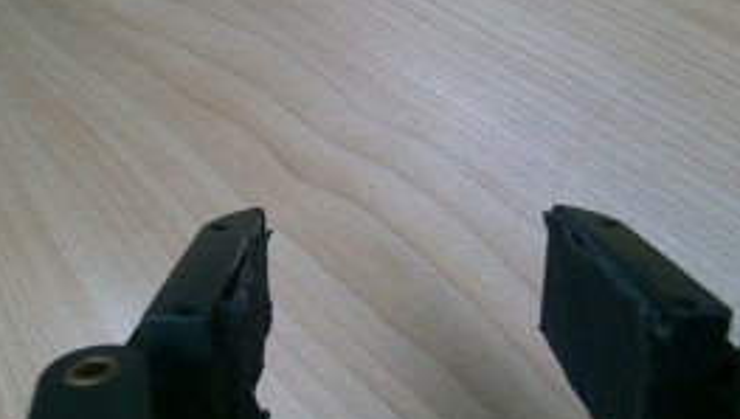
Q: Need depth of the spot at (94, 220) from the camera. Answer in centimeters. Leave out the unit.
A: 19.0
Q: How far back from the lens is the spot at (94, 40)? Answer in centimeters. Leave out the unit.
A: 22.7
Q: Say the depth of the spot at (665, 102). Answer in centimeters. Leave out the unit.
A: 16.5
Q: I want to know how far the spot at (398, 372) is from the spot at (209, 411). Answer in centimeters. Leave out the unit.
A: 8.6
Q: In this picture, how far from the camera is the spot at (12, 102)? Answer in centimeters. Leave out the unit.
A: 22.3
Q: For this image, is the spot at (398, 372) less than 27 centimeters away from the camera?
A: yep
